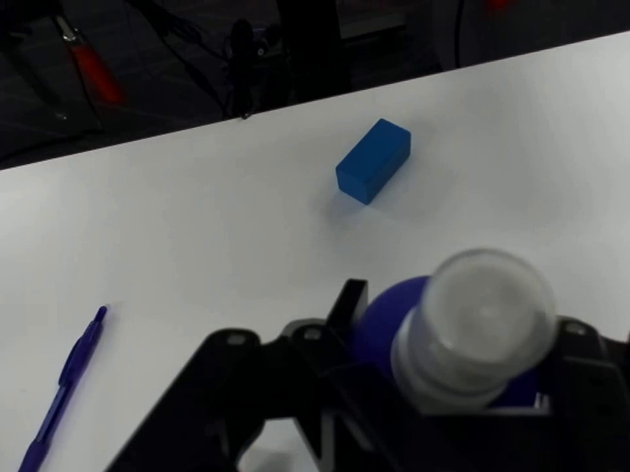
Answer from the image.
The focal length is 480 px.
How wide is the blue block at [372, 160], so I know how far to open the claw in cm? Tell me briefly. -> The real-world width of the blue block at [372, 160] is close to 3.8 cm.
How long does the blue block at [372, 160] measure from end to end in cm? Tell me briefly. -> The physical length of the blue block at [372, 160] comes to roughly 6.8 cm.
